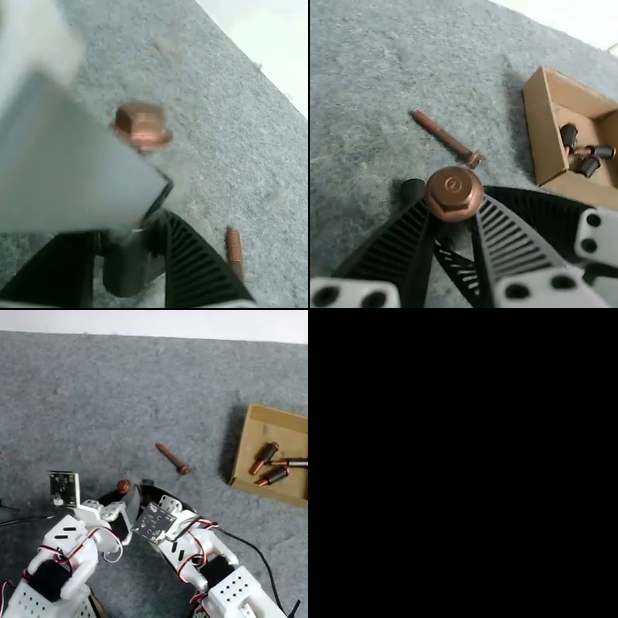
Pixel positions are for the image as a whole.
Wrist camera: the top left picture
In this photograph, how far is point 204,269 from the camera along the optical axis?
90 millimetres

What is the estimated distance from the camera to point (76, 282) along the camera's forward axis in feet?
0.271

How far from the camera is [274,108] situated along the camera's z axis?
0.402 m

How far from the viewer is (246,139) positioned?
325 mm

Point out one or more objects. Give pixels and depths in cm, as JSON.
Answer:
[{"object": "sleeve", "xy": [125, 270], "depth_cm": 11.2}]

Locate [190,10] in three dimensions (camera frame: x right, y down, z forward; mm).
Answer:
(55, -216, 466)

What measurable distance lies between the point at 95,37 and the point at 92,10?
50 mm

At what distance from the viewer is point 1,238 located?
15.8 centimetres

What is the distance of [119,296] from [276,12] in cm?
43.0

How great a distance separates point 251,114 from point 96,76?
0.191m

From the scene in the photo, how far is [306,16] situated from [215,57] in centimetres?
12.4

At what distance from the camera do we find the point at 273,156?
32.9 centimetres

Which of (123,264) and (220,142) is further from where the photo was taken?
(220,142)

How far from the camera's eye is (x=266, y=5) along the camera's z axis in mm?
428

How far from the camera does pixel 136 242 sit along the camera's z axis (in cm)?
10.8

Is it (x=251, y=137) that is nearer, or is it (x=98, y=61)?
(x=98, y=61)

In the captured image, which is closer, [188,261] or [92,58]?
[188,261]

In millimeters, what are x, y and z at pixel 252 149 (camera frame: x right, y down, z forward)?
(101, -4, 318)
